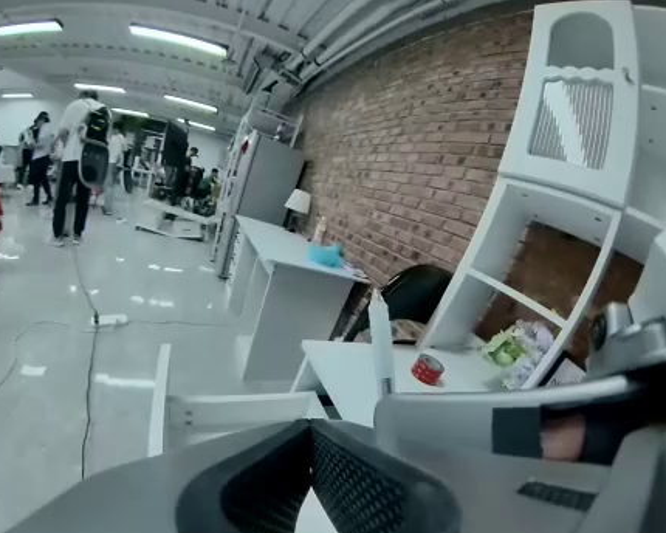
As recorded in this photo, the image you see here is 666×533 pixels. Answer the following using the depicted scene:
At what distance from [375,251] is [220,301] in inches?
55.26

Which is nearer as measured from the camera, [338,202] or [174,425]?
[174,425]

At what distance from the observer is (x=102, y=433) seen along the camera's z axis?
506 millimetres

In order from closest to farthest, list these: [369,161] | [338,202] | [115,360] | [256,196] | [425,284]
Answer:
[425,284]
[115,360]
[369,161]
[338,202]
[256,196]

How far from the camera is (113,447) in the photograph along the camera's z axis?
48.6 centimetres

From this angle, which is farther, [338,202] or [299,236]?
[299,236]

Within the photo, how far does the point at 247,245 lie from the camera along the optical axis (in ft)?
5.57

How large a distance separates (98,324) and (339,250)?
1622 mm

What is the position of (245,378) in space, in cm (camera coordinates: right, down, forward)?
(-48.6, 62.5, 114.9)

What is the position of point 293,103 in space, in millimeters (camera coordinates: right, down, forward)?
(-562, -2636, 3410)

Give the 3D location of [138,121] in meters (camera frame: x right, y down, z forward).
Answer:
(-3.324, -2.763, 3.096)

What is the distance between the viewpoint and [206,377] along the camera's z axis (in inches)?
41.74

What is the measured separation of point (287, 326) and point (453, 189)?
1018 mm

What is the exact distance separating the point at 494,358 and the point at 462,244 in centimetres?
56.1

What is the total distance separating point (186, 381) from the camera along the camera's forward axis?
96.9 cm

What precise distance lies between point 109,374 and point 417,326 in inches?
58.86

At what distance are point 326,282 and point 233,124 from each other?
409.4 centimetres

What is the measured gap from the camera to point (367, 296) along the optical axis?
50.72 inches

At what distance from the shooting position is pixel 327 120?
2.20 metres

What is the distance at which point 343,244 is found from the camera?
1.59 metres

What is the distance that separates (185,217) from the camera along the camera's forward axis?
10.218 feet

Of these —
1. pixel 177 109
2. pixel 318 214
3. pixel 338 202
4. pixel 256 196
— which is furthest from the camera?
pixel 177 109

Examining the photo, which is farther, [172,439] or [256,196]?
[256,196]
